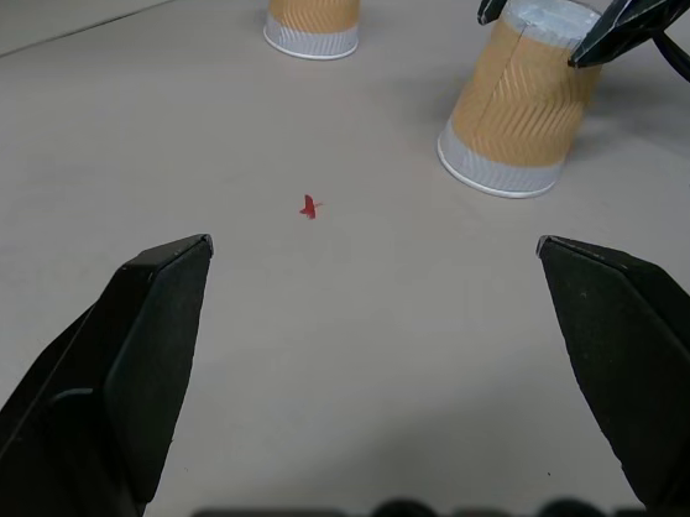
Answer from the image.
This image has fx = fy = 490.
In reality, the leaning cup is 6.2 cm wide.
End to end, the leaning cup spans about 9.7 cm.
